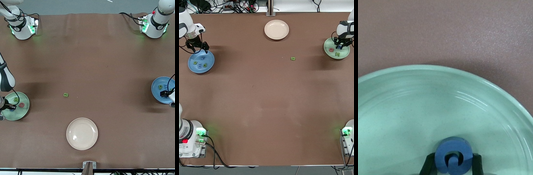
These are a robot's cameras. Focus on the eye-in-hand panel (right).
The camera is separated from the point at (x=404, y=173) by 16 centimeters.
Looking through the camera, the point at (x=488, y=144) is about 15 centimeters away.
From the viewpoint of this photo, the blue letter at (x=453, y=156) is 15 centimeters away.
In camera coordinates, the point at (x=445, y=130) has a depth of 15 centimeters.
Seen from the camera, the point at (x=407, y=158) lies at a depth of 16 centimeters.
